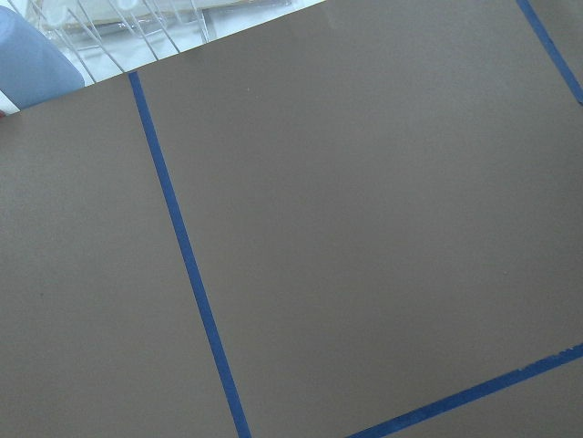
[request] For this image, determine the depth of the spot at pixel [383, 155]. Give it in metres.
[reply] 0.402 metres
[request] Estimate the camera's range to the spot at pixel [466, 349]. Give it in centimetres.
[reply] 35.9 centimetres
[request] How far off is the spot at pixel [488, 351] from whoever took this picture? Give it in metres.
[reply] 0.358 metres
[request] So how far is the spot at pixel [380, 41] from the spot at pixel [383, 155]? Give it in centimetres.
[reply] 12.3 centimetres
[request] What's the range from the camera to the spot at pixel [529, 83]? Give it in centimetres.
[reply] 41.1 centimetres
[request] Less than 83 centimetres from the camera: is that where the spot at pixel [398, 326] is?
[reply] yes
